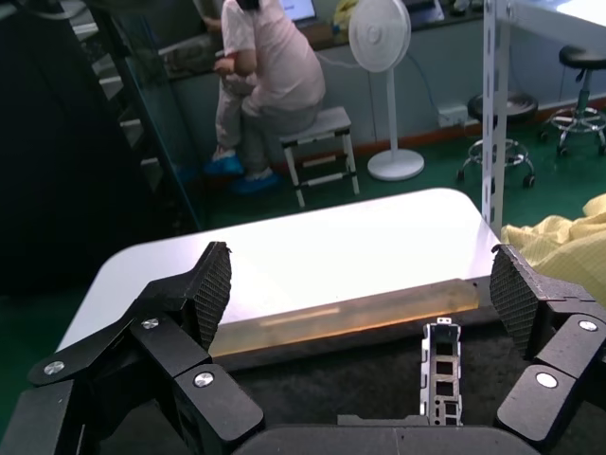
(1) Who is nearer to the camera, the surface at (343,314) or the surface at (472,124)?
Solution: the surface at (343,314)
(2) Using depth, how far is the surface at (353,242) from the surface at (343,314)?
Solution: 0.15 m
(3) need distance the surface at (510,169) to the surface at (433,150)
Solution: 0.49 m
